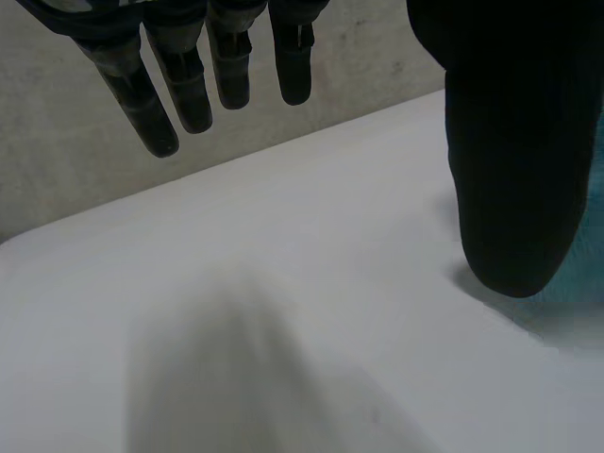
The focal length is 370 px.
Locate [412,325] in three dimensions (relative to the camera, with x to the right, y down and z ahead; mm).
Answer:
(62, 54, 208)

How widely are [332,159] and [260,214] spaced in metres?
0.17

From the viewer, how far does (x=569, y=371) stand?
163 mm

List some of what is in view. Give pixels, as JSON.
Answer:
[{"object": "towel", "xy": [594, 256]}]

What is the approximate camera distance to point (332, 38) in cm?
67.7

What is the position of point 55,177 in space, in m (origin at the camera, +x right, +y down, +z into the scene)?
(-0.386, -0.081, 0.572)

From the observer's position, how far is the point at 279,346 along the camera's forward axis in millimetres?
217

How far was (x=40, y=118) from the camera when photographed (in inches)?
21.22

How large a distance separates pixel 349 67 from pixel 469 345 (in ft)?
2.10

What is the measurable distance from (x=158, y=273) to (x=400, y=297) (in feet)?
0.72

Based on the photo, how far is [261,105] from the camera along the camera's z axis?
0.67 metres

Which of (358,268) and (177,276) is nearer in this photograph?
(358,268)

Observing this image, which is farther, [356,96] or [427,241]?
[356,96]

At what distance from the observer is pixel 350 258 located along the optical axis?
11.17 inches

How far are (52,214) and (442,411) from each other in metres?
0.64

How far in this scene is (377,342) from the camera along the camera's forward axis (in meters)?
0.20

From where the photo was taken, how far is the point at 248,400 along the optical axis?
0.19m

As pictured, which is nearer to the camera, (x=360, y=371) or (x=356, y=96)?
(x=360, y=371)
